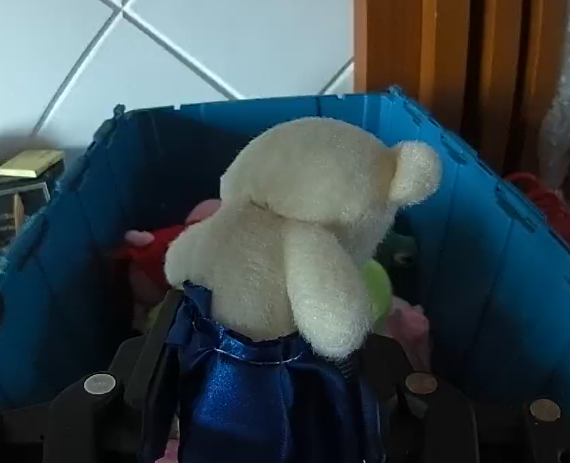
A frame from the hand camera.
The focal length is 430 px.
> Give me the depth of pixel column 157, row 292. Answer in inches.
Pixel column 157, row 292 sits about 14.2 in away.
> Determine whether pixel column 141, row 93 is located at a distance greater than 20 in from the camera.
yep
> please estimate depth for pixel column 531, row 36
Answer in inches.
Somewhere near 28.3 in.
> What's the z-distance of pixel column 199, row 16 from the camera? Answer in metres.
The depth is 0.699 m.
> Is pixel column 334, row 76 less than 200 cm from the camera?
yep
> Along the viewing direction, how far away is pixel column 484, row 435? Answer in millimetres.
Estimated at 70 mm.
